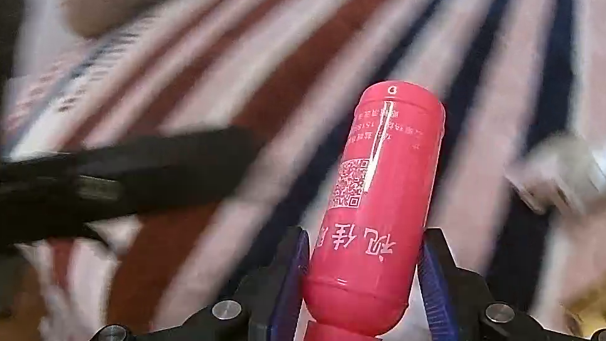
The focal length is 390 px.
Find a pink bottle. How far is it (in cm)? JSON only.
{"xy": [376, 209], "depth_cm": 10.7}
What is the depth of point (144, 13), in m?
0.718
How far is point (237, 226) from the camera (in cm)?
24.0
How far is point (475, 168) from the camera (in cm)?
22.4
